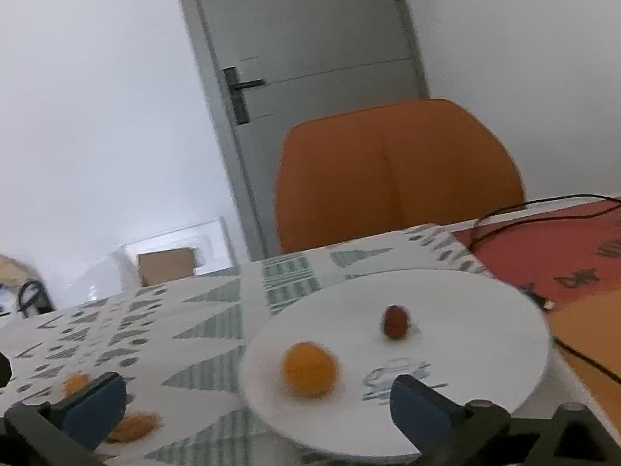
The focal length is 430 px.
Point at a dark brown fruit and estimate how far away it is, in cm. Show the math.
Pixel: (395, 322)
Edges: (396, 305), (396, 340)
Size in pixels = 340 - 305 = 35 px
True size ≈ 2.7 cm
Distance = focal length × true size / size in pixels = 430 × 2.7 / 35 = 33.2 cm
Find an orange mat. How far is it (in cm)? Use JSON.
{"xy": [618, 332], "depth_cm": 24.3}
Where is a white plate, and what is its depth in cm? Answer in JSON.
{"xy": [492, 320], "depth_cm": 27.4}
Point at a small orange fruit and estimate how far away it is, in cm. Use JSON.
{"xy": [308, 369], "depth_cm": 26.1}
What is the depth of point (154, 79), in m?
1.584
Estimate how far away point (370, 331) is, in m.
0.330
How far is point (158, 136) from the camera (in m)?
1.670
